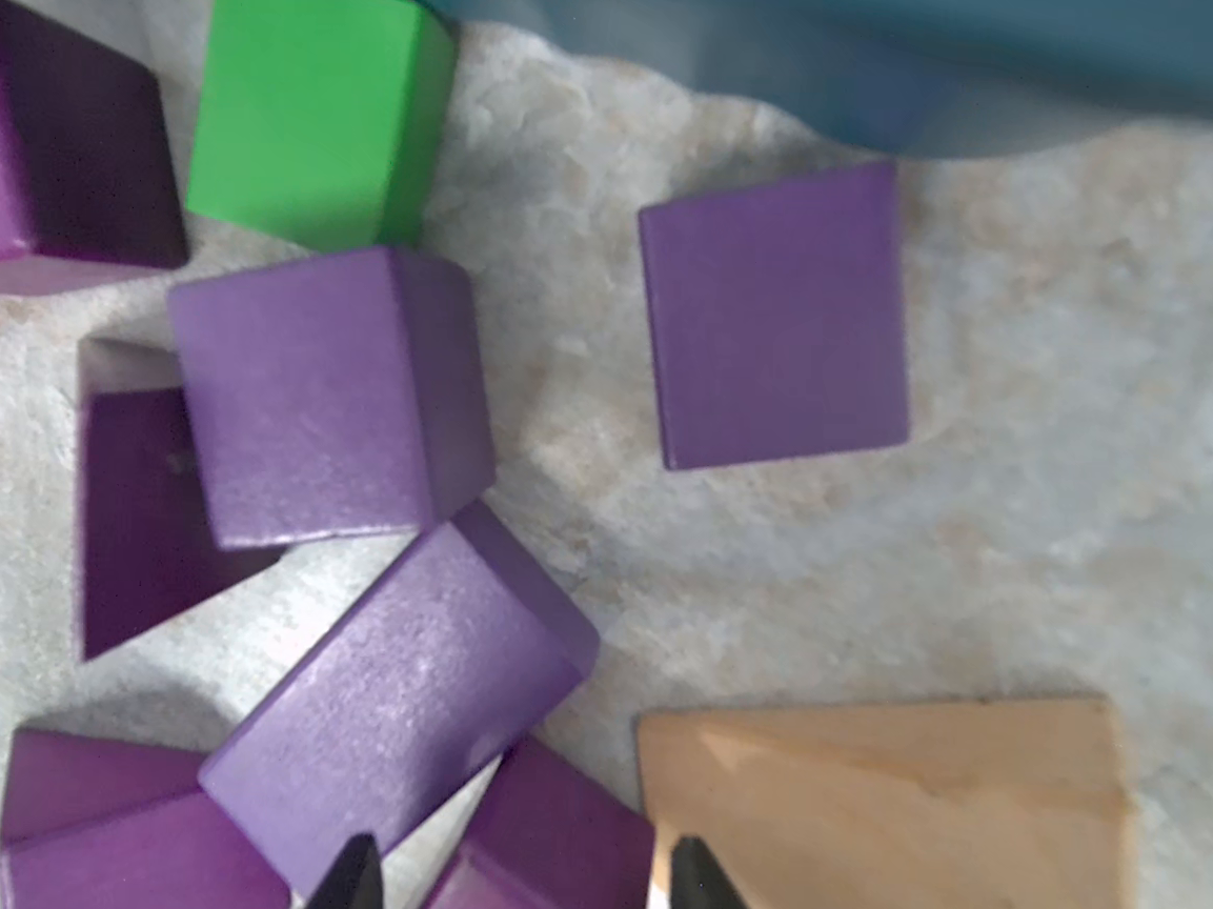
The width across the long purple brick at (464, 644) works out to 1.0 inches.
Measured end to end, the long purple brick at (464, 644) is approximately 2.2 inches.
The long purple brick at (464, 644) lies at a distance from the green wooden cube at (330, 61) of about 2.8 inches.
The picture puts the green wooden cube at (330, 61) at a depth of 3.4 inches.
